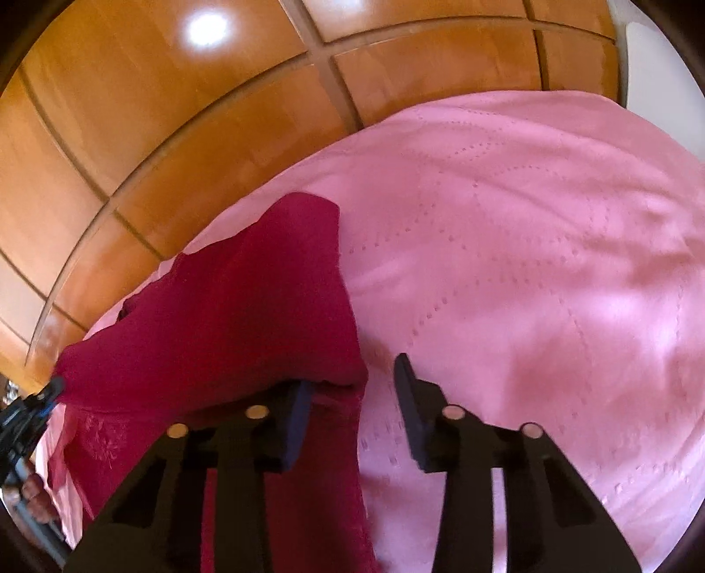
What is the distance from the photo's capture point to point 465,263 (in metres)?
0.155

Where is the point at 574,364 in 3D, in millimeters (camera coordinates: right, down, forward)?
(105, 34, 94)

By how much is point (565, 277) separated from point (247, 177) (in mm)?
424

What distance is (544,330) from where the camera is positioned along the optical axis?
111mm

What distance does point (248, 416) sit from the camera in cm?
7.8

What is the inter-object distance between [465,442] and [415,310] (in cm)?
9.0

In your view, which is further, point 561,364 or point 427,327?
point 427,327

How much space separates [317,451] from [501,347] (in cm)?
10.1

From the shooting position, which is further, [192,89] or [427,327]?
[192,89]

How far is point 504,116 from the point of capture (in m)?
0.257

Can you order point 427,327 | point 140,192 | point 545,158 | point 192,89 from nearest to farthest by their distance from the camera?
point 427,327 < point 545,158 < point 192,89 < point 140,192

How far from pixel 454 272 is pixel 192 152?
1.307 feet

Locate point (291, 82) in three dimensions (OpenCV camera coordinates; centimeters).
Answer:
(-8.3, -28.7, 28.6)

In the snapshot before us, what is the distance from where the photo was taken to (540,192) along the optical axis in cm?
16.3

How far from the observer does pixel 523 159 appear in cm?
19.4

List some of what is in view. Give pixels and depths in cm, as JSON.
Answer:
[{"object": "pink sheet", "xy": [529, 265], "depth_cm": 13.6}]

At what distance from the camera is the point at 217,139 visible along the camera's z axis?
1.053 feet

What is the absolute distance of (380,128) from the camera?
0.313 metres
